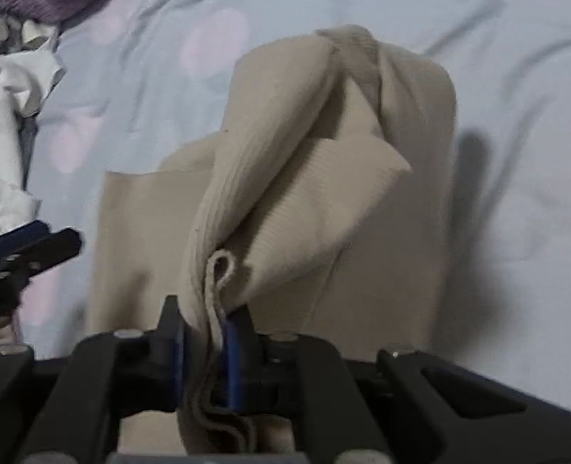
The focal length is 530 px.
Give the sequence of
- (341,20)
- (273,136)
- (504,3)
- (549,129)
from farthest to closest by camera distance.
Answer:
(341,20)
(504,3)
(549,129)
(273,136)

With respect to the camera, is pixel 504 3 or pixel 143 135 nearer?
pixel 504 3

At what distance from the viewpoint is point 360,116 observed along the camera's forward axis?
151 mm

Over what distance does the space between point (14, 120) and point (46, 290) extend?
0.199 metres

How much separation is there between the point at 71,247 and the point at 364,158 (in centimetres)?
22.1

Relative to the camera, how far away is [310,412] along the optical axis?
0.240 ft

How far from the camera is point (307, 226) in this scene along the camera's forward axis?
135mm

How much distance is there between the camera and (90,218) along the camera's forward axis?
0.446m

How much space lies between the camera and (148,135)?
43.6 centimetres

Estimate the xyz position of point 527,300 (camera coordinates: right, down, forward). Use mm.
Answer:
(128, 37, 261)

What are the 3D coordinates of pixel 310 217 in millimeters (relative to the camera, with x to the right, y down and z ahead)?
(6, -4, 136)

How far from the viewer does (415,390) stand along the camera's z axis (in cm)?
8.0

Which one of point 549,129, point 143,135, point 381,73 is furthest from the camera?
point 143,135

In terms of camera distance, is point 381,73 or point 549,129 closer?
point 381,73

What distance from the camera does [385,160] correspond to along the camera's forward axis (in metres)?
0.144

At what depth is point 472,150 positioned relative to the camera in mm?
297

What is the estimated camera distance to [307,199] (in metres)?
0.138

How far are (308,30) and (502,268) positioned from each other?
0.225 meters

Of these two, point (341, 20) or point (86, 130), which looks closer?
point (341, 20)

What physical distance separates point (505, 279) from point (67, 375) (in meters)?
0.245

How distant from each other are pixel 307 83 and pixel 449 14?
23.6 centimetres

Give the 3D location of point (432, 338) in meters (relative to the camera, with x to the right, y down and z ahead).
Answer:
(0.081, 0.058, 0.282)

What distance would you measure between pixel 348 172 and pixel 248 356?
62mm
